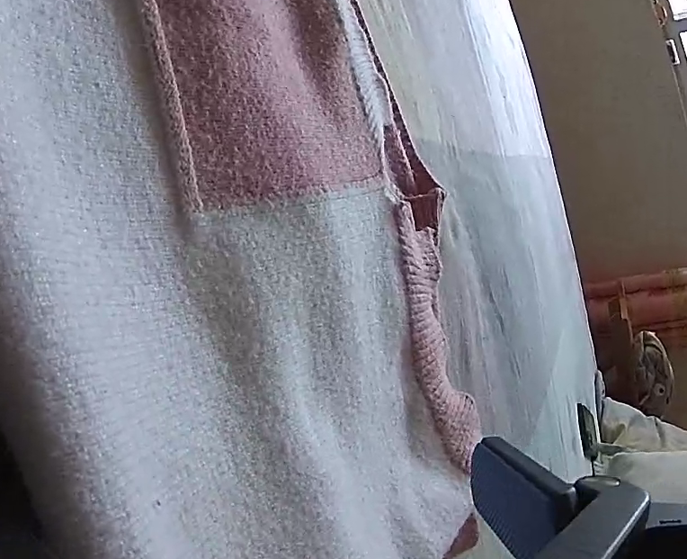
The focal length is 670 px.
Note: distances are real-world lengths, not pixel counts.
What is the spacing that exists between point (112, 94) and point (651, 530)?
12.3 centimetres

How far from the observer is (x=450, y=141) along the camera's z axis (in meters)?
0.45

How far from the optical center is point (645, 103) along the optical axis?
210.0cm

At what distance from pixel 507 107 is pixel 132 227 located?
72.7 centimetres

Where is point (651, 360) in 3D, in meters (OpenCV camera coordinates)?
(0.798, 0.205, 1.591)

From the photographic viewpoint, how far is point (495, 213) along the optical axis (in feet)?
1.76

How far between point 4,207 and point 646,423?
56.72 inches

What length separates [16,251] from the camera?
92mm

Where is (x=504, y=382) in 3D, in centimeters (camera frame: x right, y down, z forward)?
(11.5, 7.2, 46.2)

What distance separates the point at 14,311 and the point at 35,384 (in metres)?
0.01

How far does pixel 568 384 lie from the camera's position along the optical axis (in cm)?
83.4

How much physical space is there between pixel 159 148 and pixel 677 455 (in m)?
1.02

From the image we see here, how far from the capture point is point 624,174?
2156 mm

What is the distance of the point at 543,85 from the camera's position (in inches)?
86.79

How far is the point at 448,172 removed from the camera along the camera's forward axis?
0.43 m

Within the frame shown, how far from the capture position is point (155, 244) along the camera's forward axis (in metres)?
0.13

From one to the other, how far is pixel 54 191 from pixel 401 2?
0.38m

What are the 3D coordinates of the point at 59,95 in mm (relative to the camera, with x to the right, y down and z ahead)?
(-51, -33, 110)
